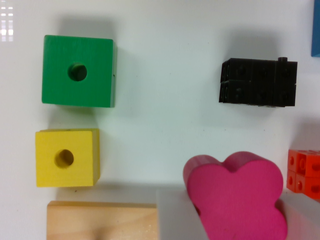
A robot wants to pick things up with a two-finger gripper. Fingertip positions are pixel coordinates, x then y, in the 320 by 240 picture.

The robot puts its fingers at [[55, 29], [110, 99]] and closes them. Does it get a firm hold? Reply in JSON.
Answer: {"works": false, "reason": "finger_hits_object"}

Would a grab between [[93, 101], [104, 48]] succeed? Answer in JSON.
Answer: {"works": false, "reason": "too_narrow"}

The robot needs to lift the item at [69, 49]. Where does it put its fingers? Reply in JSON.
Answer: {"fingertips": [[39, 71], [127, 77]]}

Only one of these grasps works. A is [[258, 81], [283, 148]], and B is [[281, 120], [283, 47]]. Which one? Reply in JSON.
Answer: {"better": "B", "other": "finger_hits_object"}

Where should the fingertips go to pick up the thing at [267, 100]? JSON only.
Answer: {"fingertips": [[250, 116], [254, 51]]}

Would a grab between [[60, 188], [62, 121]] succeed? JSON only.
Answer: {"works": true}

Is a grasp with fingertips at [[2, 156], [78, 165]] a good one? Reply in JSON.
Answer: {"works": false, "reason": "finger_hits_object"}

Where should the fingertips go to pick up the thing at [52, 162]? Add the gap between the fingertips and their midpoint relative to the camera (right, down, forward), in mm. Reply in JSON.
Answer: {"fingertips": [[33, 155], [109, 154]], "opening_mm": 72, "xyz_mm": [-85, 34, 295]}

